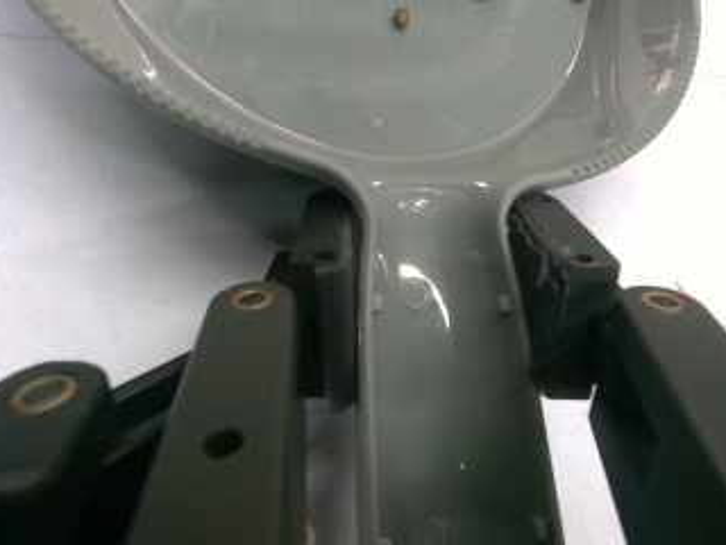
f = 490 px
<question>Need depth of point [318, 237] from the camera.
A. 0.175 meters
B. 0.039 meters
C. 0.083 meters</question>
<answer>C</answer>
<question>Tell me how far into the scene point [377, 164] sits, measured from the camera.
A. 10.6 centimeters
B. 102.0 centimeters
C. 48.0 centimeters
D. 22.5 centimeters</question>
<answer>A</answer>
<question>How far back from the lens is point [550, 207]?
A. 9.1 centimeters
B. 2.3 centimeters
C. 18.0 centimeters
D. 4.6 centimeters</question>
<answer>A</answer>
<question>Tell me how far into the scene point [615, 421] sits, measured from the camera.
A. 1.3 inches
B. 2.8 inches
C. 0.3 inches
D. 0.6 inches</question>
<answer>B</answer>
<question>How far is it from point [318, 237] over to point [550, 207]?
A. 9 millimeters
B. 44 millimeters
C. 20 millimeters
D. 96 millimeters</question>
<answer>B</answer>
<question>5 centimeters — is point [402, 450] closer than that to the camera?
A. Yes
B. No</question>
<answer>B</answer>
